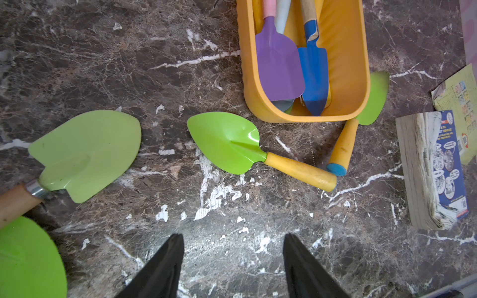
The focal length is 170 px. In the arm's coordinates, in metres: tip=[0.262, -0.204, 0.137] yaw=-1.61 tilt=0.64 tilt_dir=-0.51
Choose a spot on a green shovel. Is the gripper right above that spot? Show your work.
Green shovel: pixel (227, 142)
Spot straight below the gripper: (201, 199)
Offset right in the image ≈ 0.031 m
Offset up in the image ≈ 0.070 m
Image right, in the arm's axes = (cos(yaw), sin(yaw)) = (cos(-1.61), sin(-1.61)) = (-0.039, -0.999)
Image up, in the arm's axes = (-sin(yaw), cos(yaw)) = (0.999, -0.039)
Move = offset right × image right + offset up × image up = 0.031 × (-0.039, -0.999) + 0.070 × (0.999, -0.039) = (0.069, -0.034) m
Goal = tip + move = (0.262, -0.204) + (0.069, -0.034) = (0.331, -0.238) m
Length of the move = √(0.069² + (-0.034)²) = 0.077 m
Lined up (within 0.02 m)? 0.077 ≥ 0.02, so no
